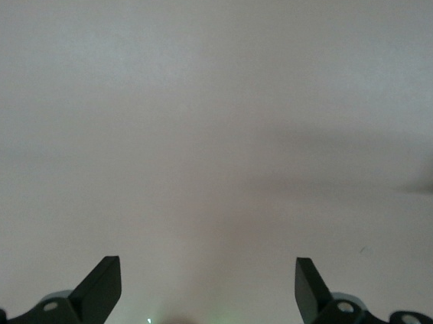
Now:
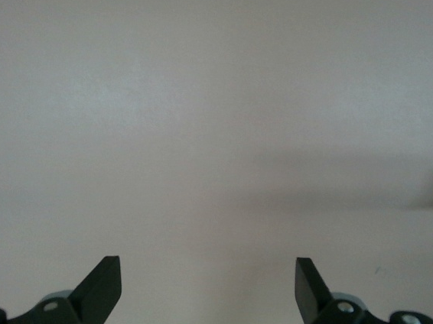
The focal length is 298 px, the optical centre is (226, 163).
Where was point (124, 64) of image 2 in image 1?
[114, 9]
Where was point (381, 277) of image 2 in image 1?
[366, 256]
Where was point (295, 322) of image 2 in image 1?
[274, 291]
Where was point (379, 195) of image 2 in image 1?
[374, 173]
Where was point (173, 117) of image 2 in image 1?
[164, 71]
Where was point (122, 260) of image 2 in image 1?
[105, 215]
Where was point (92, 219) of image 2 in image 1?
[76, 172]
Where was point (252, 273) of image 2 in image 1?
[234, 241]
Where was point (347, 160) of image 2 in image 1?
[345, 134]
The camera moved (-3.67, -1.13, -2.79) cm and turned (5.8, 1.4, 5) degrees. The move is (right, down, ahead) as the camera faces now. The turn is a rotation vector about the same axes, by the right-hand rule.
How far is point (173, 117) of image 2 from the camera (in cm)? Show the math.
Same point in image 1: (164, 71)
Lens distortion: small
Without the rotation = (164, 71) rotated by (-5.8, -1.4, -5) degrees = (152, 109)
Shift in x = 152 - 173 = -21 px
Pixels from centre = 152 - 226 = -74 px
Depth = (focal length * move right - pixels from centre * move ahead) / shift = (298 * (-3.67) - (-74) * (-2.79)) / (-21) = (-1093.66 - 206.46) / (-21) = -1300.12 / (-21) = 61.9 cm
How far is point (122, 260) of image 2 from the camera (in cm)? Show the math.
Same point in image 1: (105, 215)
Lens distortion: small
Without the rotation = (105, 215) rotated by (-5.8, -1.4, -5) degrees = (100, 259)
Shift in x = 100 - 122 = -22 px
Pixels from centre = 100 - 226 = -126 px
Depth = (focal length * move right - pixels from centre * move ahead) / shift = (298 * (-3.67) - (-126) * (-2.79)) / (-22) = (-1093.66 - 351.54) / (-22) = -1445.2 / (-22) = 65.7 cm
